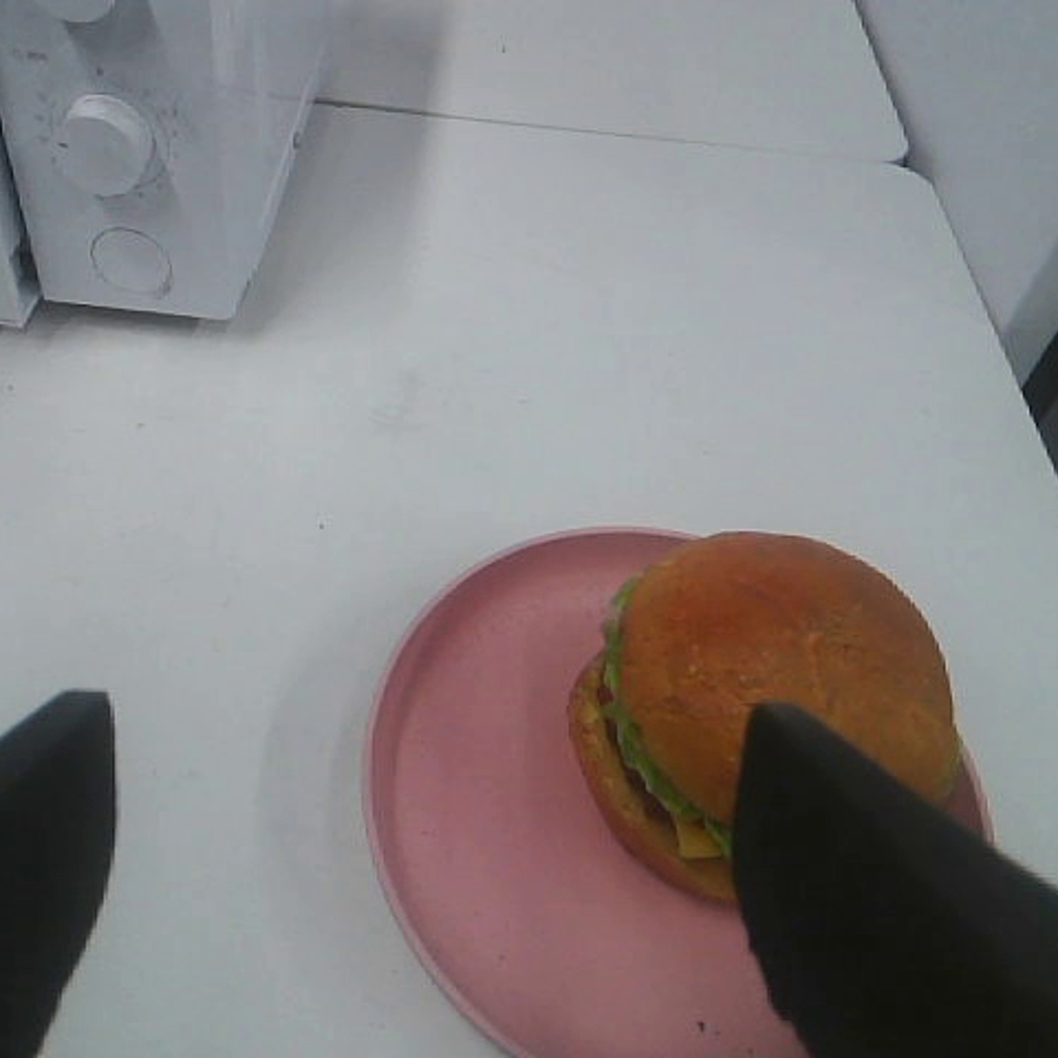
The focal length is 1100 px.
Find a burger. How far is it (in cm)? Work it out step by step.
Position in the image: (743, 618)
Opposite edges: (584, 779), (924, 620)
Apparent size = sqrt((924 - 584)^2 + (779 - 620)^2) = 375 px
Physical size ≈ 11.8 cm
Depth = focal length * physical size / apparent size = 1100 * 11.8 / 375 = 34.6 cm
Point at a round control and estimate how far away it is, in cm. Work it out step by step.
Position in the image: (109, 137)
Opposite edges: (106, 95), (106, 195)
Apparent size = 195 - 95 = 100 px
Physical size ≈ 3.9 cm
Depth = focal length * physical size / apparent size = 1100 * 3.9 / 100 = 42.9 cm
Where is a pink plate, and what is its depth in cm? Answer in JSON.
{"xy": [567, 953], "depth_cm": 34.3}
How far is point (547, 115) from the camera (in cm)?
70.4
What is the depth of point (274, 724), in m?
0.40
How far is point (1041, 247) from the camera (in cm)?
56.9
